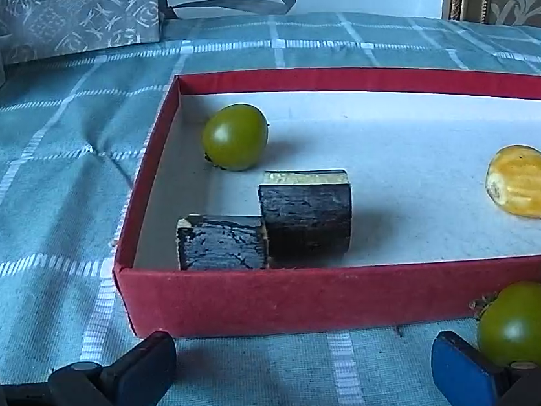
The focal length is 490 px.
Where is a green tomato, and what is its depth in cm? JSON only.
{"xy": [236, 131], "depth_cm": 24.3}
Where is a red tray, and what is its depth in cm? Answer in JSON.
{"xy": [415, 137], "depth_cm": 29.6}
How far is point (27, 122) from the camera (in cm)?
31.8
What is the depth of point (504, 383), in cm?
9.7
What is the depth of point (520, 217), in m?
0.233
